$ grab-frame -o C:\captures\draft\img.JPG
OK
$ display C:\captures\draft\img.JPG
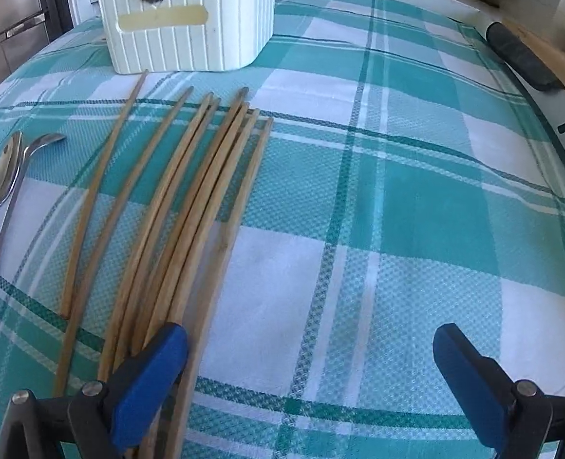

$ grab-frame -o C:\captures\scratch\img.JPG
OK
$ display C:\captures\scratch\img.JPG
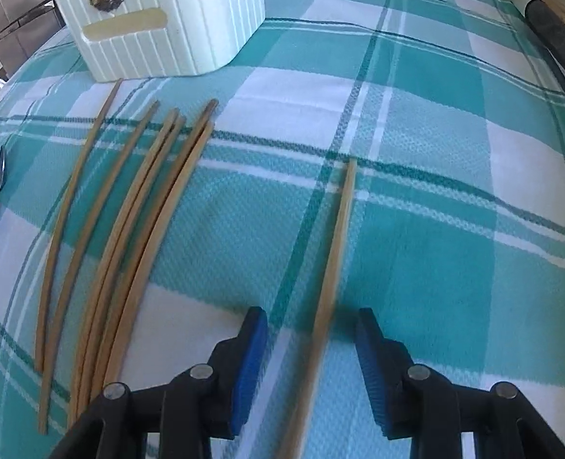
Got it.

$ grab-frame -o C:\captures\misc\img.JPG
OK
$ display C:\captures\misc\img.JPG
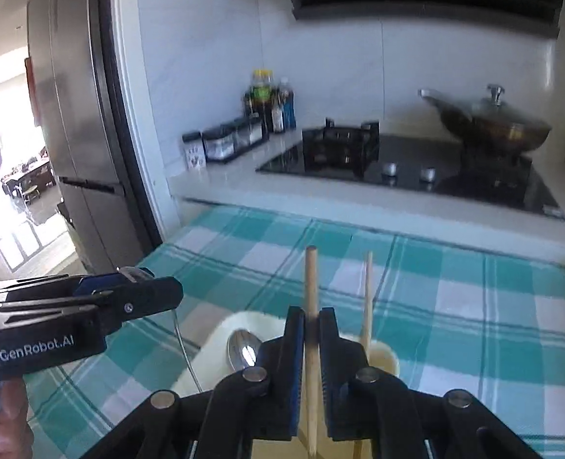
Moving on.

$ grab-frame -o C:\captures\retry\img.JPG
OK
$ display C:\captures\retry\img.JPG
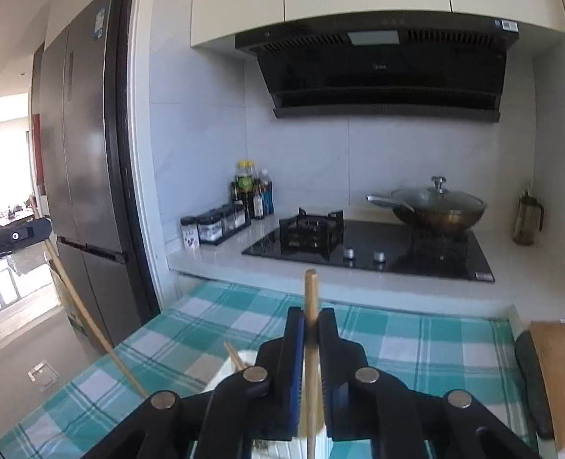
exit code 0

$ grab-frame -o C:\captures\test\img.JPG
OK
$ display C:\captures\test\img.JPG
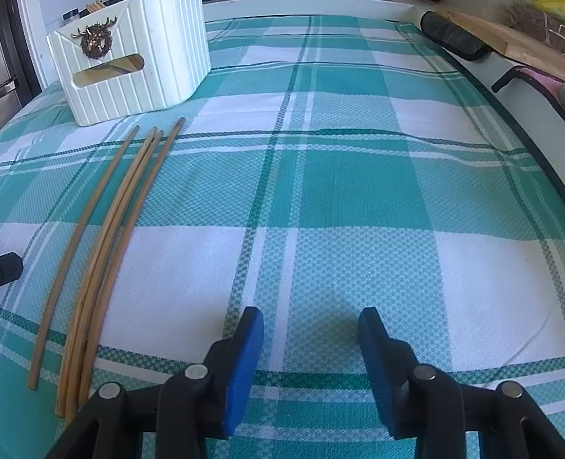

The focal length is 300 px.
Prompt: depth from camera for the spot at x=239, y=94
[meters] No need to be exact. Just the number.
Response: 0.27

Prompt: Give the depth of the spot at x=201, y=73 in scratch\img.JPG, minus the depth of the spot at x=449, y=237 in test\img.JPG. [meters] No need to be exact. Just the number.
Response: 0.06

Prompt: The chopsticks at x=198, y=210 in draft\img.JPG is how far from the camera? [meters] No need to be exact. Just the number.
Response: 0.15

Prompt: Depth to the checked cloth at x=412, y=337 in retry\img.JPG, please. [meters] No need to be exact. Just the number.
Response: 0.56

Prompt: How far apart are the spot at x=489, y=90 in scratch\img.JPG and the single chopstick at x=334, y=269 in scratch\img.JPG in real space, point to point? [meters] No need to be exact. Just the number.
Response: 0.20

